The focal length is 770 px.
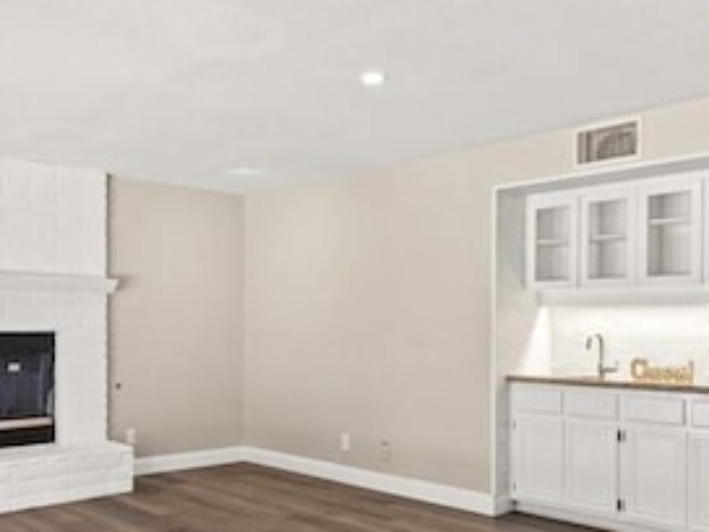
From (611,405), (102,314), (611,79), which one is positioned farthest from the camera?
(102,314)

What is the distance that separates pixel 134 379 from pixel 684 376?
13.7 ft

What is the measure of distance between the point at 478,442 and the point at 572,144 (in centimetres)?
206

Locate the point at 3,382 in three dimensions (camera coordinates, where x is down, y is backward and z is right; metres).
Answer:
(0.90, -5.59, -2.71)

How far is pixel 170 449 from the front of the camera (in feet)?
21.6

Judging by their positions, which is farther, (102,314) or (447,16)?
(102,314)

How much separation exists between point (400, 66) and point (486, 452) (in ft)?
9.10

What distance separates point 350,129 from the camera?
16.4ft

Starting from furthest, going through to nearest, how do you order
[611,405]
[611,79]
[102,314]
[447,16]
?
[102,314]
[611,405]
[611,79]
[447,16]

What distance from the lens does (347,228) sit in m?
6.42

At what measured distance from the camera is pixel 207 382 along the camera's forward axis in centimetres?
692

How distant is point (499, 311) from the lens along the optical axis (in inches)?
212

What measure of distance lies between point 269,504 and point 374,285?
1.91 metres

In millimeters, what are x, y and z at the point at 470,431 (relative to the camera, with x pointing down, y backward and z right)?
(1182, -5445, 793)

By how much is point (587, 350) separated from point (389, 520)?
1.91 meters

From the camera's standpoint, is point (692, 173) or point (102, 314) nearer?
point (692, 173)

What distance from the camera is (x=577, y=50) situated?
3706 mm

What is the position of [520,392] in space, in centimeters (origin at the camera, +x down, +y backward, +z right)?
(88, -534, 110)

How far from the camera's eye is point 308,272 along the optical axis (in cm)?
671

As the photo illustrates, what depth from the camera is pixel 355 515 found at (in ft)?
16.8

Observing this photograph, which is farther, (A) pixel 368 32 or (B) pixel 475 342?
(B) pixel 475 342

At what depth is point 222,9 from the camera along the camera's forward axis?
3.11m

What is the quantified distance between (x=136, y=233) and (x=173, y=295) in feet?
2.14
